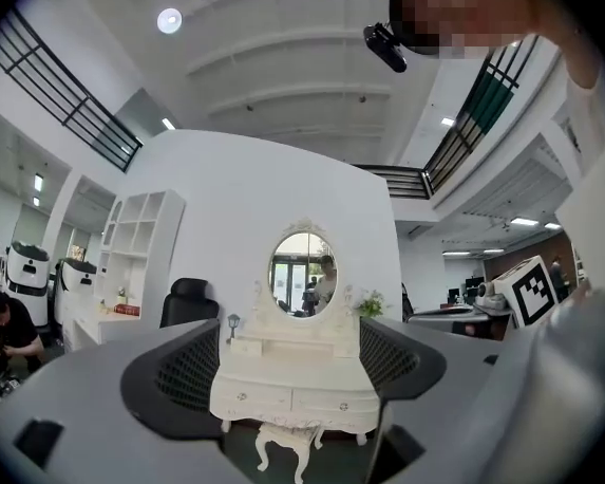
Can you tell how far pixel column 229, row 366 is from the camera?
~59.2 centimeters
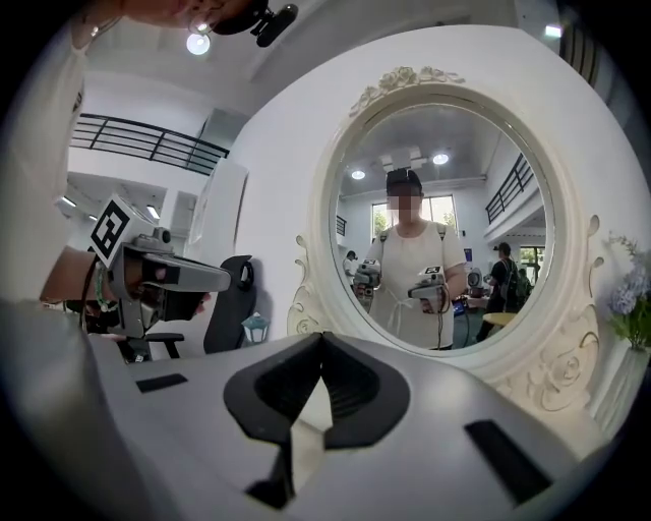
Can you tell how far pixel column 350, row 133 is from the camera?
~33.4 centimeters
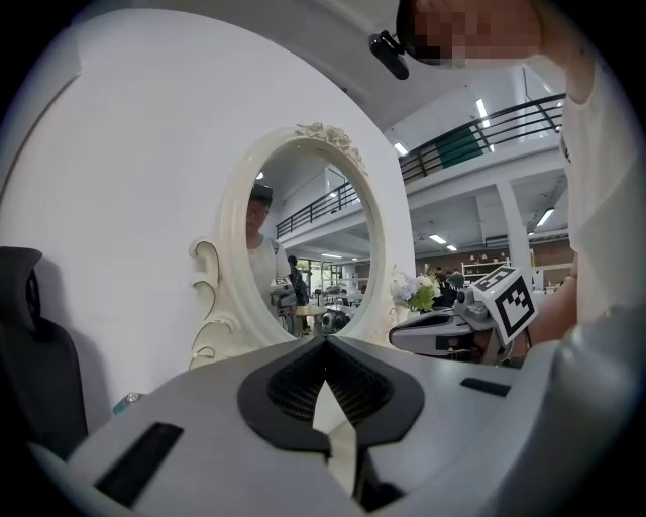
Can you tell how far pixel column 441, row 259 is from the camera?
~428.8 centimeters
